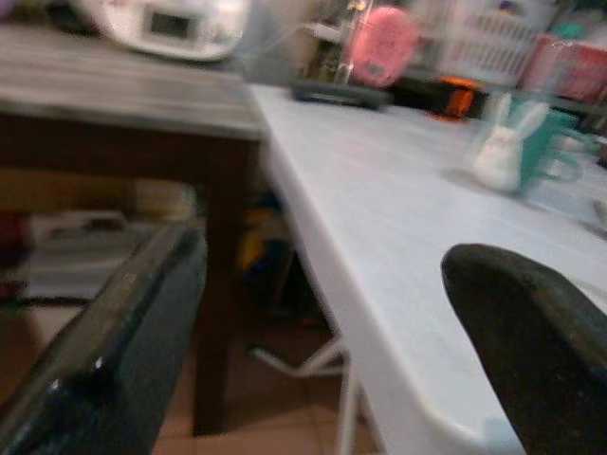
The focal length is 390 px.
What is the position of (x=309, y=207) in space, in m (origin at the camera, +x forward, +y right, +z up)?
(0.331, 0.002, 0.016)

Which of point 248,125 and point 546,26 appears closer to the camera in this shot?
point 248,125

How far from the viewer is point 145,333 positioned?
6.4cm

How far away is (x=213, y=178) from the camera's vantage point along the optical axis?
515 mm

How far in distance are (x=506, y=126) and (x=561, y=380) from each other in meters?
0.41

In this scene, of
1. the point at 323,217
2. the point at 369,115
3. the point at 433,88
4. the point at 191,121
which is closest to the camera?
the point at 323,217

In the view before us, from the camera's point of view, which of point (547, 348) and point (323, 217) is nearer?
point (547, 348)

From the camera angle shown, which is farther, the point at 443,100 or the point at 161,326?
the point at 443,100

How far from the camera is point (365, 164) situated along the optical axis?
0.44m

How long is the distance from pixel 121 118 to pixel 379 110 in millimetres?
494

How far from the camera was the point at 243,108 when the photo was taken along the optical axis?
21.57 inches

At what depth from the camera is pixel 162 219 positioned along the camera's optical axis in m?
1.03

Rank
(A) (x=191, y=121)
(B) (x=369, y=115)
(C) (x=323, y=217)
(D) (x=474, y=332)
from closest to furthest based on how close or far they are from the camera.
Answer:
(D) (x=474, y=332) → (C) (x=323, y=217) → (A) (x=191, y=121) → (B) (x=369, y=115)

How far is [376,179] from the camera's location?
39.9 centimetres

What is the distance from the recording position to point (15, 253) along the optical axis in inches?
39.26

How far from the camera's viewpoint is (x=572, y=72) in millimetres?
922

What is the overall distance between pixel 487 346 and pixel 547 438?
0.02 m

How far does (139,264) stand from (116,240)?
38.04 inches

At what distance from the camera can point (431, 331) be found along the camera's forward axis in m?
0.20

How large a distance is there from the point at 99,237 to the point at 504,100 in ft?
2.96

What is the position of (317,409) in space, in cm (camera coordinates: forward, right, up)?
(93.5, 2.4, -44.5)

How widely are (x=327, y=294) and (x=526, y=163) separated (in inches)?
10.88

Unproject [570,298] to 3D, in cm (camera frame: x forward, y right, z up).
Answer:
(7.0, 4.8, -1.3)
